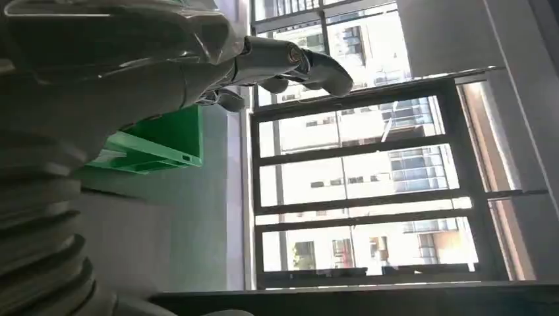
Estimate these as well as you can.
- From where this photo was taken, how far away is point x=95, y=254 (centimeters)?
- Approx. 35 centimeters.
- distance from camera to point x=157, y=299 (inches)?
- Approx. 17 inches.
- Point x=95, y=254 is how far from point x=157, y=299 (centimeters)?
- Approx. 13 centimeters.
